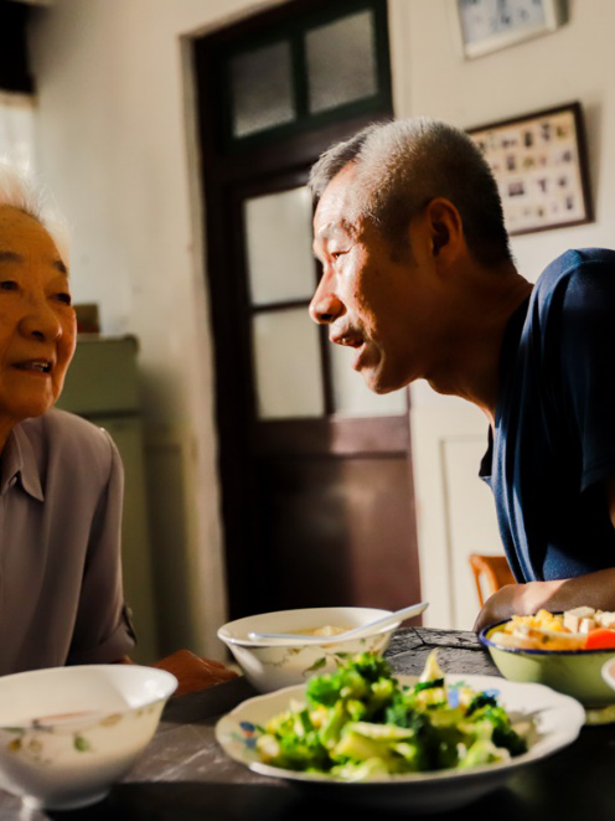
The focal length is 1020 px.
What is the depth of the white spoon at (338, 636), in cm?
104.9
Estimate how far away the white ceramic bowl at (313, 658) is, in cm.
98.2
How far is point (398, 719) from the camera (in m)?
0.731
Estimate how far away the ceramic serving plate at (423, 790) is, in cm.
71.9
